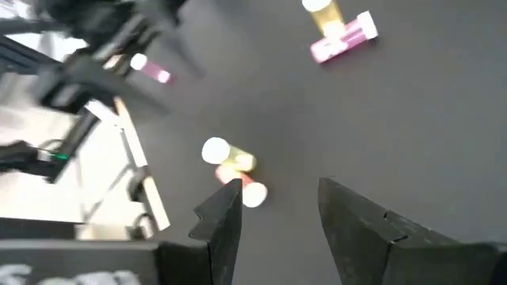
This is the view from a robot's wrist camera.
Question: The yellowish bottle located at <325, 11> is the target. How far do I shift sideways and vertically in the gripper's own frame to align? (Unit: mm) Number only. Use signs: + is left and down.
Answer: (-58, -90)

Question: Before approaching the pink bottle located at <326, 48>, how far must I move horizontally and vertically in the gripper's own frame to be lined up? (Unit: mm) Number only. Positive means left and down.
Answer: (-68, -55)

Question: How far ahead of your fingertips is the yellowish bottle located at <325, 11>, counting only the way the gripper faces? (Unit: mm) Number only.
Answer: 185

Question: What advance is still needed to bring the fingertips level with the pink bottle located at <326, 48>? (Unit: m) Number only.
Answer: 0.203

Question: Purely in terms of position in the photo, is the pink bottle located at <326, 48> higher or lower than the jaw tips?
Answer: higher

